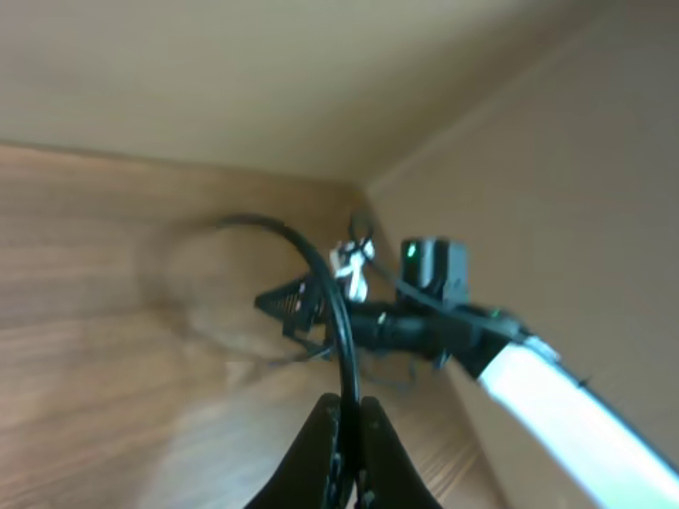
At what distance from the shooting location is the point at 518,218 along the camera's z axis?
876 millimetres

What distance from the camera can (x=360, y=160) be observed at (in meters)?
0.965

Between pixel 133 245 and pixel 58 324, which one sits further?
pixel 133 245

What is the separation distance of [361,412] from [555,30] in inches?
35.14

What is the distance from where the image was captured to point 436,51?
2.337 ft

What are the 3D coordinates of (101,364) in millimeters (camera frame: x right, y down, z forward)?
(-264, 121, 513)

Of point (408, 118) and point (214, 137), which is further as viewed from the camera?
point (408, 118)

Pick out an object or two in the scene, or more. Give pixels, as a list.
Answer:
- thin cable (340,337)

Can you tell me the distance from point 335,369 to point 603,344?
1.554 ft

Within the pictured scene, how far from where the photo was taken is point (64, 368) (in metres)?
0.486

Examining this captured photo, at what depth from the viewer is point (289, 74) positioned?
638 mm

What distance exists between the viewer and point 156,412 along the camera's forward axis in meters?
0.529

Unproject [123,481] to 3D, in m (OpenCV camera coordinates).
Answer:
(-0.221, 0.233, 0.474)

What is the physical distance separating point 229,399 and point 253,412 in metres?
0.039

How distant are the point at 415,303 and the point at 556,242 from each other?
0.475m

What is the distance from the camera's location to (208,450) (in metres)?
0.549

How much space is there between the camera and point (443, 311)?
454 mm

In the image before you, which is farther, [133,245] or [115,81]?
[133,245]
